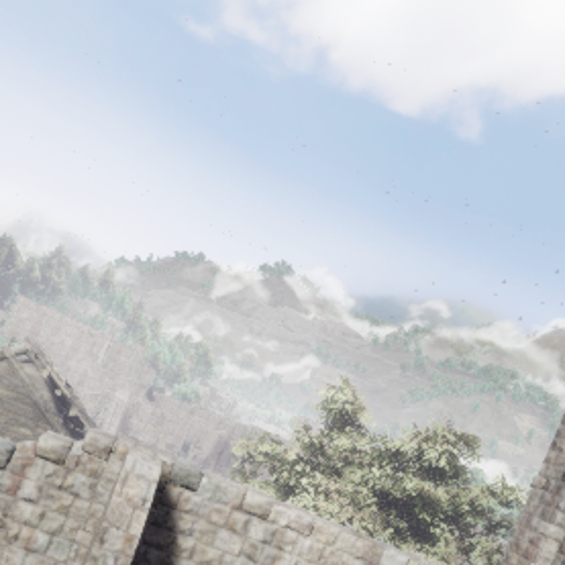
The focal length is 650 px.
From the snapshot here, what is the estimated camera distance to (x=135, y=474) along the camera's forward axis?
11.5 m

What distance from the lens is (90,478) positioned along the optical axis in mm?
12755

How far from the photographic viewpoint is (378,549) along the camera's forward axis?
1401 centimetres

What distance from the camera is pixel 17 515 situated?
1233cm

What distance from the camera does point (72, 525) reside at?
1257 centimetres

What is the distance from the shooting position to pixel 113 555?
404 inches

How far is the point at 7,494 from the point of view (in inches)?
485

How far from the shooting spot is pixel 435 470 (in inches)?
887
